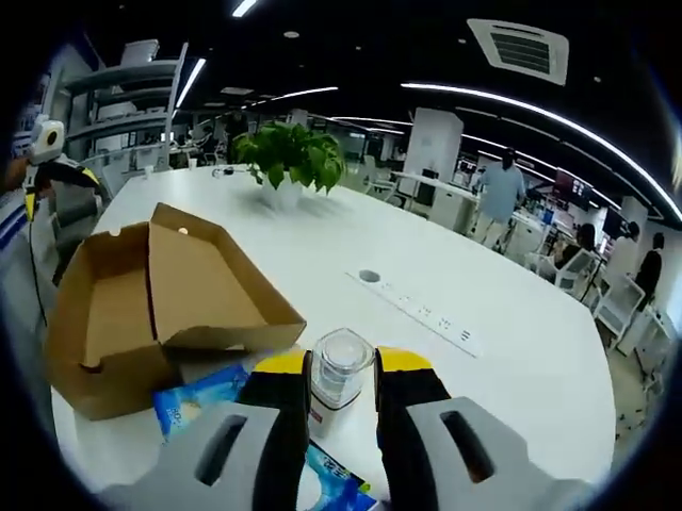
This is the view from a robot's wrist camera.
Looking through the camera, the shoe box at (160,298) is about 6.4 inches away.
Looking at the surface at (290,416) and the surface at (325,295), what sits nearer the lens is the surface at (290,416).
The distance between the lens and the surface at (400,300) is 14.8 inches.
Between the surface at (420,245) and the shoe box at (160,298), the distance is 24.3 inches.
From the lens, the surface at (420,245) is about 24.7 inches away.
